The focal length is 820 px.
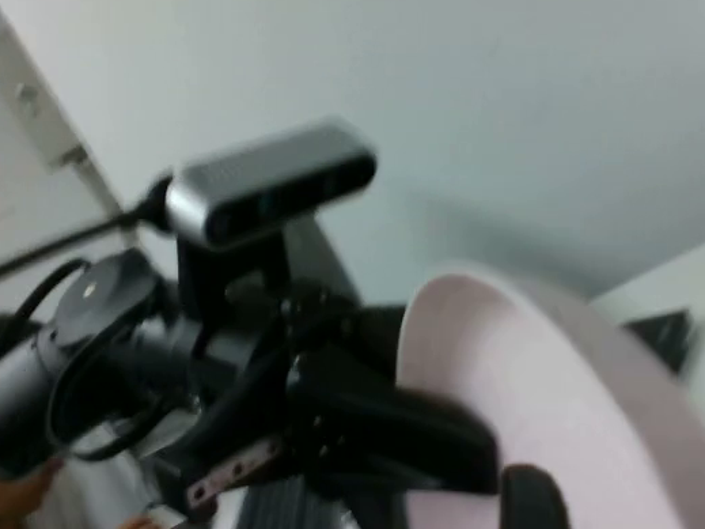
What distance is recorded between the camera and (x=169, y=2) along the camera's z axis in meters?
0.92

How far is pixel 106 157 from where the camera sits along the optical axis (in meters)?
0.99

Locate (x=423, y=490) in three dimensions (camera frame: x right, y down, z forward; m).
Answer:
(0.019, 0.062, 0.225)

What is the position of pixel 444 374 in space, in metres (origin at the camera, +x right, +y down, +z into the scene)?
(0.027, 0.032, 0.238)

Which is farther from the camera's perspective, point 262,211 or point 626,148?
point 626,148

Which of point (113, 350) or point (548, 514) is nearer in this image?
point (548, 514)

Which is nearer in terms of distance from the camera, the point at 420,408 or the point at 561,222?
the point at 420,408

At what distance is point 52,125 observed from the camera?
2.58m

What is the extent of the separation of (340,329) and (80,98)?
0.78 m

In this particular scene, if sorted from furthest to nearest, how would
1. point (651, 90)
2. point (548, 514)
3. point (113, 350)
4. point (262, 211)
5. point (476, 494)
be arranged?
point (651, 90), point (113, 350), point (262, 211), point (476, 494), point (548, 514)

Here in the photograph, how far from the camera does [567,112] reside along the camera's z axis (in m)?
0.90

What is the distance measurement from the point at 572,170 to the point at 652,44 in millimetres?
152

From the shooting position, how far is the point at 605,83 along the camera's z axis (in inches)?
34.86

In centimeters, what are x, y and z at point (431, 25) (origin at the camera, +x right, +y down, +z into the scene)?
(8.4, -25.3, 88.7)

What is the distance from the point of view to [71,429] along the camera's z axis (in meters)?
0.35

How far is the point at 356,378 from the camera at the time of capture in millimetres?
246

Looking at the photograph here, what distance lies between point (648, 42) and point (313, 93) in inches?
14.17

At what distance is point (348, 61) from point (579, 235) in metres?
0.33

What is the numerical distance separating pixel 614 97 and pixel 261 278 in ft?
2.26

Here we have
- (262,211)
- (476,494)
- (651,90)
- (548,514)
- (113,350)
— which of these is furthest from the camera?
(651,90)

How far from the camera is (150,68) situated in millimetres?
947

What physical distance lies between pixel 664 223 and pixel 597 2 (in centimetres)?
25.7

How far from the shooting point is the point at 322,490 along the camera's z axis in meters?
0.24
